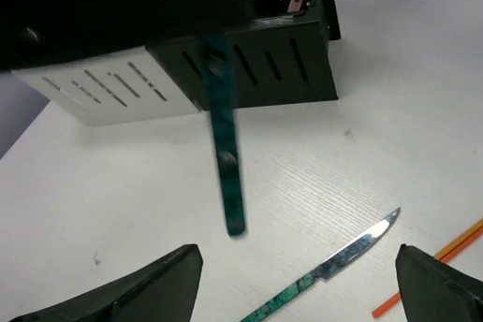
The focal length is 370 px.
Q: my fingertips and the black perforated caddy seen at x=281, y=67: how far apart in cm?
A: 31.5
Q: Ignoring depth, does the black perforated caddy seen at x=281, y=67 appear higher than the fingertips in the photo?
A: yes
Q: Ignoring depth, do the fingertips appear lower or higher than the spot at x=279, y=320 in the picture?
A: higher
